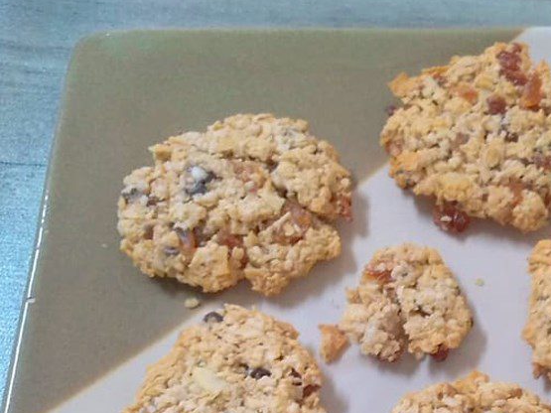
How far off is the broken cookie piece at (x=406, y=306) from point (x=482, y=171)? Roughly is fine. 5 centimetres.
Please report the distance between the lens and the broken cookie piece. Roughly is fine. 34 centimetres.
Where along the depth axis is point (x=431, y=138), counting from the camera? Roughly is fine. 36 centimetres.
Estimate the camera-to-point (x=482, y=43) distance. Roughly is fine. 38 centimetres.
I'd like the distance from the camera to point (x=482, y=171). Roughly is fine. 36 centimetres.
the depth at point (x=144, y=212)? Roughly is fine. 35 centimetres.
